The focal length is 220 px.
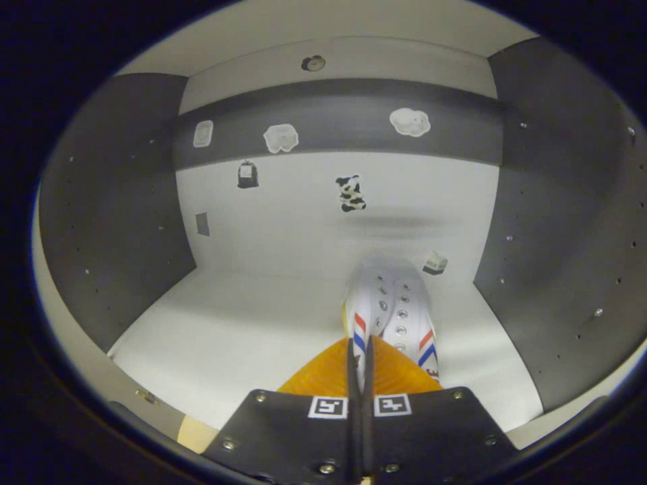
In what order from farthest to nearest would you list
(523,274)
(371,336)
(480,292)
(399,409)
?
(480,292) → (523,274) → (371,336) → (399,409)

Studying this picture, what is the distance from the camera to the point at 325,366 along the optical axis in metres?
0.098

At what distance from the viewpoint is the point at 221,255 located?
350 millimetres

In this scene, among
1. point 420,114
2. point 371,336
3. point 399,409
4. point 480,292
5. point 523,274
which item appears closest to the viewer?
point 399,409

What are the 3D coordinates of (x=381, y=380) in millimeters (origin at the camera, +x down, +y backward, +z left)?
(74, -80, -24)

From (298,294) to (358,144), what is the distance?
0.240m

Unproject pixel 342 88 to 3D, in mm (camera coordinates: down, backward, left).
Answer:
(-218, -205, -13)

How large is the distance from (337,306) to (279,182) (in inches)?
7.88

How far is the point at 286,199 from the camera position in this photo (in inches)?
11.21

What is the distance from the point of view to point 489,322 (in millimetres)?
196

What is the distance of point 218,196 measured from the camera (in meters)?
0.301

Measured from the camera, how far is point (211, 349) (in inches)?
7.63

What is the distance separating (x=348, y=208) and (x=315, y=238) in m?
0.067

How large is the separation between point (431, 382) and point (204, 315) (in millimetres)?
279

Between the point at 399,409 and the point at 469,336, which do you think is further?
the point at 469,336

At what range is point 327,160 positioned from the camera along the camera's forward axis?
25.2 centimetres

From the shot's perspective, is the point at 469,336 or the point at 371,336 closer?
the point at 371,336

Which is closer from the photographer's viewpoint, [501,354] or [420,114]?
[501,354]

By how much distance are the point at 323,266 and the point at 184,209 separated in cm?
27.1

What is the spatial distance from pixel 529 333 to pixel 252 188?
1.308 feet

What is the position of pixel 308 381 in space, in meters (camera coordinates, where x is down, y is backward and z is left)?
(0.074, -0.083, 0.010)

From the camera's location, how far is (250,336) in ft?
0.722

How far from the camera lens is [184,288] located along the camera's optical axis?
305 mm
